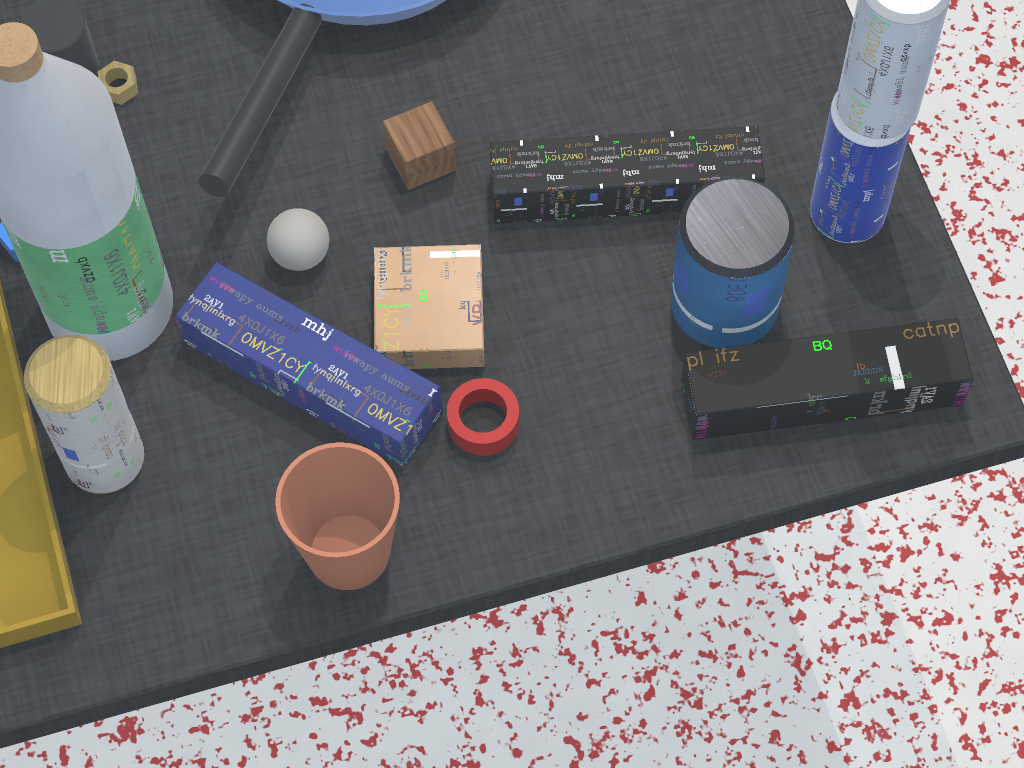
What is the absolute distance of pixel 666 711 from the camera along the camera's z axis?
2.159m

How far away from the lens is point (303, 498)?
4.584 feet

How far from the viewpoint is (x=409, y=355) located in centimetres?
147.3

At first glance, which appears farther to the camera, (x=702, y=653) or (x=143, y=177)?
(x=702, y=653)

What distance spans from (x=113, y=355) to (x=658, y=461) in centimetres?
37.4

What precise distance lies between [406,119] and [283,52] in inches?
3.89

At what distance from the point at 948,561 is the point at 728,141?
836 mm

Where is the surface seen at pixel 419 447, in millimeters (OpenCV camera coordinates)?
(-61, 42, 1467)

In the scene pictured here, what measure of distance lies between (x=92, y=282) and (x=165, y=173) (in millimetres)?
183

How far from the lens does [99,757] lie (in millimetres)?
2146

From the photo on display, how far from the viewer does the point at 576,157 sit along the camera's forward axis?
59.66 inches

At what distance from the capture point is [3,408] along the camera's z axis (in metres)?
1.480

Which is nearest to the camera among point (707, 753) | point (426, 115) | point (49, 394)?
point (49, 394)

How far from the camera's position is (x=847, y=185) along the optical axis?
1.460 metres

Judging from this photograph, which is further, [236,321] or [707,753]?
[707,753]

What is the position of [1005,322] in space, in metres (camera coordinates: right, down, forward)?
(0.523, -0.065, 2.340)

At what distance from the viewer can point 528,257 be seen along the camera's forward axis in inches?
60.18

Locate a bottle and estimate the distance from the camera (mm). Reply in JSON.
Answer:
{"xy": [76, 202], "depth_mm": 1317}
